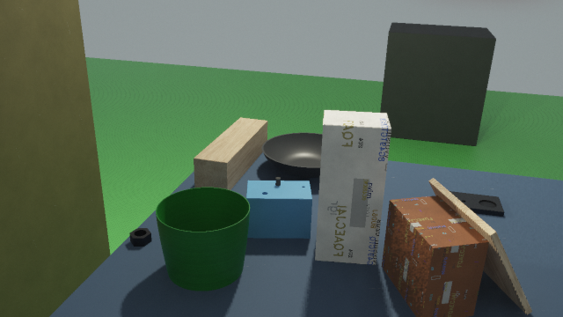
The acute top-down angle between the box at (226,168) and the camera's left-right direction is 74°.
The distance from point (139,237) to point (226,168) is 8 in.
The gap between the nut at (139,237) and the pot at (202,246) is 2 in.
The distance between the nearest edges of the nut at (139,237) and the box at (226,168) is 6 in.
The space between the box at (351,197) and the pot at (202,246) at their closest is 3 in.
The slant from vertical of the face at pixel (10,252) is 0°.
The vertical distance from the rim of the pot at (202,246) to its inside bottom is 3 in.
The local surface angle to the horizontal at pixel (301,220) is 90°.
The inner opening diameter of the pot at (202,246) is 4 in.
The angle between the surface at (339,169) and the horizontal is 90°.
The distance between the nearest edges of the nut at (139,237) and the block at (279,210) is 5 in.
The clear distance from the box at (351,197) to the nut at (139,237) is 9 in.
